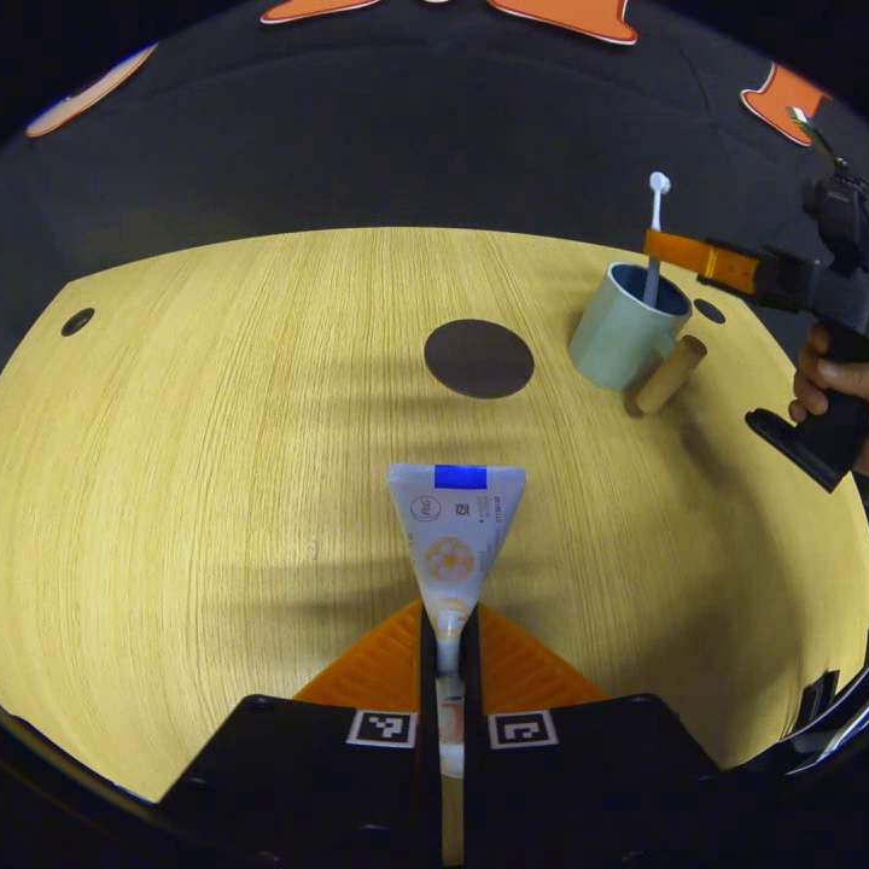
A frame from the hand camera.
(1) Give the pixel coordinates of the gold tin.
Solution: I can't find the gold tin in this picture.
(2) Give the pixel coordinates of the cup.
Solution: (x=623, y=338)
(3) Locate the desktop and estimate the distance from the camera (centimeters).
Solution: (x=182, y=459), 28 centimetres
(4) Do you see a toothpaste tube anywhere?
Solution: yes
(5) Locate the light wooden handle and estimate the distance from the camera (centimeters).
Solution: (x=670, y=374), 29 centimetres
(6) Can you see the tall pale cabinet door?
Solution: no
